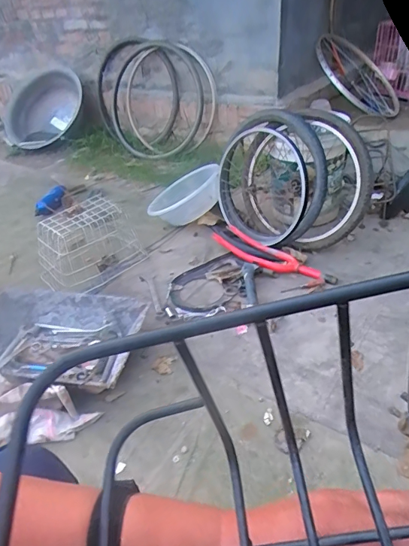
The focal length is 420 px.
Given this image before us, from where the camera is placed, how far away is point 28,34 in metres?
2.032

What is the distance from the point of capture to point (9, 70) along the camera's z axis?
2449 mm

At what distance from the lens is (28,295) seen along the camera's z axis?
1295 millimetres

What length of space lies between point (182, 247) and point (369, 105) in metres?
1.226

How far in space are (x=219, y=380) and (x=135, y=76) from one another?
1.596 meters

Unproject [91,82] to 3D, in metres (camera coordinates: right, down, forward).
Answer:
(-0.577, -0.972, 2.142)

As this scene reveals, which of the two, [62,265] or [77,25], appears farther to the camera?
[77,25]

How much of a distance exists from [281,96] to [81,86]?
1.064 m

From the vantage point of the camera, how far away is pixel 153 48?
1914mm

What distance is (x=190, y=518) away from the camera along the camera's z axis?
0.275 m

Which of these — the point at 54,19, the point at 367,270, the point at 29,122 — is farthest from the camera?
the point at 29,122

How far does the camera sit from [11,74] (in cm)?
238.9

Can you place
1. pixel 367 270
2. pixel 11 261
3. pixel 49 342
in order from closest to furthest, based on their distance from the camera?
pixel 49 342, pixel 367 270, pixel 11 261

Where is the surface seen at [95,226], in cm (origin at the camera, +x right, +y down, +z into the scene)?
(-39.2, -16.7, 151.4)

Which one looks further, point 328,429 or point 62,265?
point 62,265

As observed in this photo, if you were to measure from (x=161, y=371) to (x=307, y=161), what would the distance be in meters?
0.798

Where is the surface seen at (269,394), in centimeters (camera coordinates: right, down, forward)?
(15.8, 29.6, 102.3)

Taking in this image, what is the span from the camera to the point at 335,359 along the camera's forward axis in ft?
3.540

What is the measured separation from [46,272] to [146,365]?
59.6 cm

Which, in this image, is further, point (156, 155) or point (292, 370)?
point (156, 155)

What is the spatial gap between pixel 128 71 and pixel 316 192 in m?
1.210

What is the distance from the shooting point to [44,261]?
145.9 centimetres

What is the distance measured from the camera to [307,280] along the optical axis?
1315 millimetres
